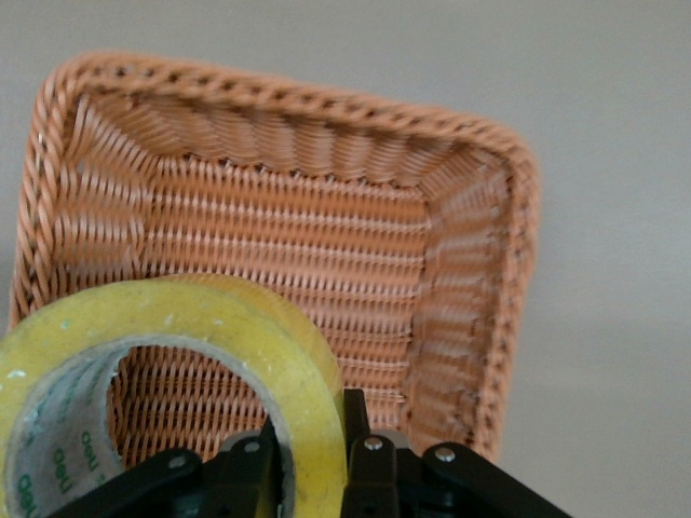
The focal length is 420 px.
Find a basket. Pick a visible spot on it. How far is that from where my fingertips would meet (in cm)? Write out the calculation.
Where the fingertips would meet: at (320, 412), depth ≈ 16.4 cm
Basket: at (384, 213), depth ≈ 26.1 cm
Ahead = object depth − fingertip depth = 26.1 − 16.4 = 9.7 cm
Right of the fingertips ≈ 3.4 cm
Down from the fingertips ≈ -8.9 cm
Distance = √(ahead² + right² + down²) = √(9.7² + 3.4² + (-8.9)²) = 13.6 cm
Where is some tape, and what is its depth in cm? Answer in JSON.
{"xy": [61, 356], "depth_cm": 10.8}
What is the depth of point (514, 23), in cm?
27.5
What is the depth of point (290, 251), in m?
0.25
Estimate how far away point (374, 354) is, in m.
0.27
